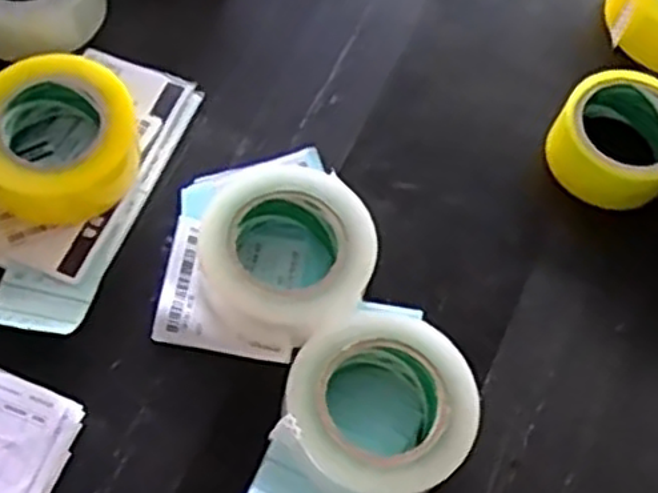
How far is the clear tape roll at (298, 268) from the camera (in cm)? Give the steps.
Opposite edges: (279, 163), (279, 350)
Real span: about 13.4 cm
Span in the image = 350 - 163 = 187 px
Focal length: about 840 px
Depth = focal length * real span / span in the image = 840 * 13.4 / 187 = 60.2 cm
